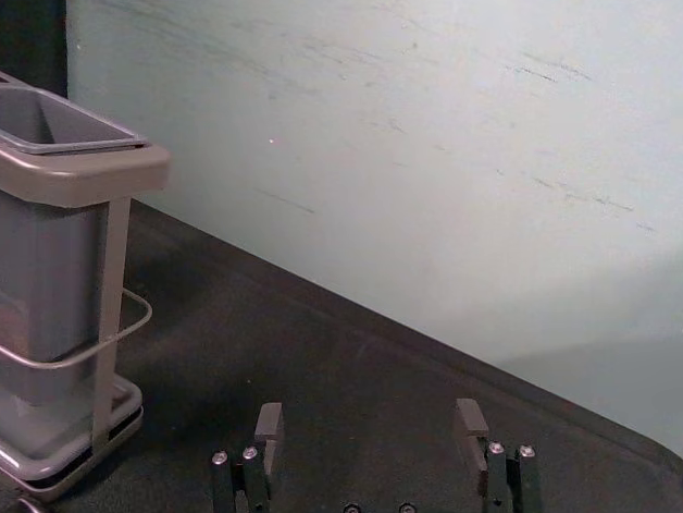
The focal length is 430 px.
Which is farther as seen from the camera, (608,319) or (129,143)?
(608,319)

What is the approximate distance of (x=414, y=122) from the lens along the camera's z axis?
0.641 meters

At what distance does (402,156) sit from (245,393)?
0.474m

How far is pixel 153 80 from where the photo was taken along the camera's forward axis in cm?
74.8

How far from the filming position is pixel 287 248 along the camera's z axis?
783mm

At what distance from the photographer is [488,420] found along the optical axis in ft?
1.125

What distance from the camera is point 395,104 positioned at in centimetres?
64.0

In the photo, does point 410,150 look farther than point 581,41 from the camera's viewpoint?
Yes

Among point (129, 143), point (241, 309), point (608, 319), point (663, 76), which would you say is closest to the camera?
point (129, 143)

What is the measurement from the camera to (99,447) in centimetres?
21.2

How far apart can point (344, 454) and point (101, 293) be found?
0.185 meters

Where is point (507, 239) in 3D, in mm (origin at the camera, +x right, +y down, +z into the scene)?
(255, -27, 658)

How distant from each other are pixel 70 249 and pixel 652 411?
834 millimetres

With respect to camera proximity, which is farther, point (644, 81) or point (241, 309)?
point (644, 81)

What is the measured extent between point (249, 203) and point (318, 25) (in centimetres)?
31.3

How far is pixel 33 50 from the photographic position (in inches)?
28.90

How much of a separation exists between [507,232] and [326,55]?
0.385 metres

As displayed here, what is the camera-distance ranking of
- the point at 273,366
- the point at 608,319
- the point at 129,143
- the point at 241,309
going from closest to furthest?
the point at 129,143 < the point at 273,366 < the point at 241,309 < the point at 608,319

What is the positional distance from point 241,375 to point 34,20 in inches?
30.41

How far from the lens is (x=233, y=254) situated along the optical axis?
0.441 meters

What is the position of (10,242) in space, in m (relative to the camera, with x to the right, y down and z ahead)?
(-0.119, -0.005, 0.152)

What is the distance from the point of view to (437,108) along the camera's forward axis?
2.045 feet

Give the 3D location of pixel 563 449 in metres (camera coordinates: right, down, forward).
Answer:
(0.179, 0.155, 0.342)
